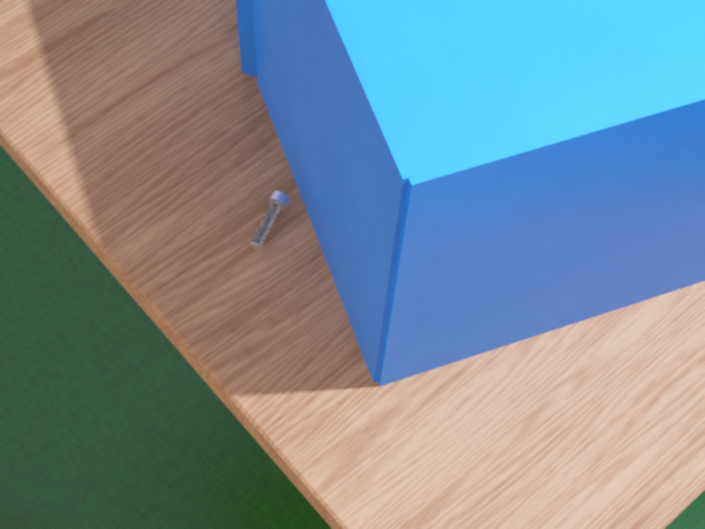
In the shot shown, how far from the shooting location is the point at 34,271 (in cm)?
142.6

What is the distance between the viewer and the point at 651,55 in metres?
0.531

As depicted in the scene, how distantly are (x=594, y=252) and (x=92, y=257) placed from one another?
3.007ft

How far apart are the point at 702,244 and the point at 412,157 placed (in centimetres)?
25.7

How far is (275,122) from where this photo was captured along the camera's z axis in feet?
2.543

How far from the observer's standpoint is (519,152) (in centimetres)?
50.5

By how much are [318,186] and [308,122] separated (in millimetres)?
45

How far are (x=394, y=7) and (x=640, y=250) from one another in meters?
0.215

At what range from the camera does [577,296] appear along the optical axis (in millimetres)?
689

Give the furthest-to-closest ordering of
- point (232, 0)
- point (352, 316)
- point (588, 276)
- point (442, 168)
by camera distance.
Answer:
point (232, 0)
point (352, 316)
point (588, 276)
point (442, 168)

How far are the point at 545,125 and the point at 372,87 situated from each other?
0.077 m

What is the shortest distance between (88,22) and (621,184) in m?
0.419

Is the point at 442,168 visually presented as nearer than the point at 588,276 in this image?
Yes

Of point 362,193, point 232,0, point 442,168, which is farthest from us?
point 232,0

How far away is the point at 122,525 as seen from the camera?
1.292 metres

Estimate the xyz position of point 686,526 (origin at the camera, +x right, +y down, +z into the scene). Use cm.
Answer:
(37.0, 29.1, 131.4)

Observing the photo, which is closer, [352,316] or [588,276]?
[588,276]

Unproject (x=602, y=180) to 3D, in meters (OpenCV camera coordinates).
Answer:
(0.118, -0.040, 0.558)

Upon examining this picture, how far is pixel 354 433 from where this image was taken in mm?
692

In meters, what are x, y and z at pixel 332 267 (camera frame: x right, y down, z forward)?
(-0.012, 0.002, 0.726)

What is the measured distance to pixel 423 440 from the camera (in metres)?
0.692

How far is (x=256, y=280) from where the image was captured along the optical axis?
2.409ft

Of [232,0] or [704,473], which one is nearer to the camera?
[704,473]
